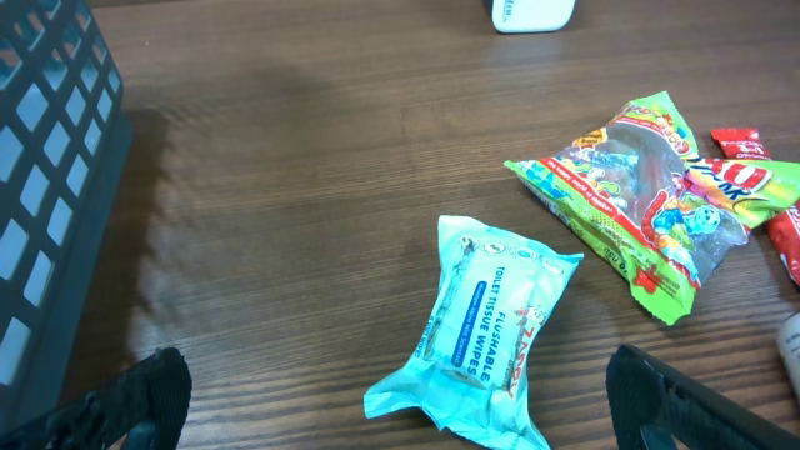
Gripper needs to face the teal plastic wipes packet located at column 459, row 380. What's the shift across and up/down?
In the plane at right angles to the fingers, the tool must move to align with the teal plastic wipes packet located at column 459, row 380 by 2.5 centimetres right and 6.2 centimetres down.
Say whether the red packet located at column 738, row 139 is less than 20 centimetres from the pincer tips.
No
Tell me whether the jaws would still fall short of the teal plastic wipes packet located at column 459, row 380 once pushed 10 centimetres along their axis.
No
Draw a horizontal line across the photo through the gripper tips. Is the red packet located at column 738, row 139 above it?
Yes.
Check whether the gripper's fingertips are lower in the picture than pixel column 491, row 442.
No.
